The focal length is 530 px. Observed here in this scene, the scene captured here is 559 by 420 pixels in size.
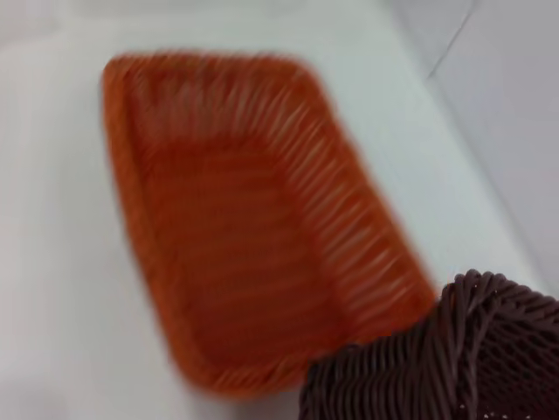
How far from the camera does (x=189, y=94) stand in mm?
469

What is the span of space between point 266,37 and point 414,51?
22.8 cm

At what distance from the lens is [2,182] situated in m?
0.436

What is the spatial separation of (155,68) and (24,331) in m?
0.225

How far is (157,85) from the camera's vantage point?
448 millimetres

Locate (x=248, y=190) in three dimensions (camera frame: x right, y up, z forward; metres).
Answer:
(-0.035, 0.020, 0.502)

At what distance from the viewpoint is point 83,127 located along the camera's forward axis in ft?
1.626

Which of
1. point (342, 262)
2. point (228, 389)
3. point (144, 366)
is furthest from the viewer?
point (342, 262)

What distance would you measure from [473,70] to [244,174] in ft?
1.129

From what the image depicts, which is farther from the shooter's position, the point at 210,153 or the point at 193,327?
the point at 210,153

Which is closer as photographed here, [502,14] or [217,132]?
[217,132]

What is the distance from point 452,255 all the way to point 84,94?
15.80 inches

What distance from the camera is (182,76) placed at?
455 millimetres

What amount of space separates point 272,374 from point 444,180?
0.364m

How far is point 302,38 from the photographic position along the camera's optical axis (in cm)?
69.3

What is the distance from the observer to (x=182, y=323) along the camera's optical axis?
0.332 m

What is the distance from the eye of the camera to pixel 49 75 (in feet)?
1.709

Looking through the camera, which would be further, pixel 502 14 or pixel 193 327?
pixel 502 14

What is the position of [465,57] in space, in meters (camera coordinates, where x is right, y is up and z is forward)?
(0.229, 0.195, 0.678)

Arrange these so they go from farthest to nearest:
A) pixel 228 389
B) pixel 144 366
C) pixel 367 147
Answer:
1. pixel 367 147
2. pixel 144 366
3. pixel 228 389

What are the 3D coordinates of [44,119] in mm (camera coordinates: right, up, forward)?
(-220, 84, 487)

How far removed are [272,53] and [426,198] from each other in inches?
10.18

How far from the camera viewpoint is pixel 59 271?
0.406 metres
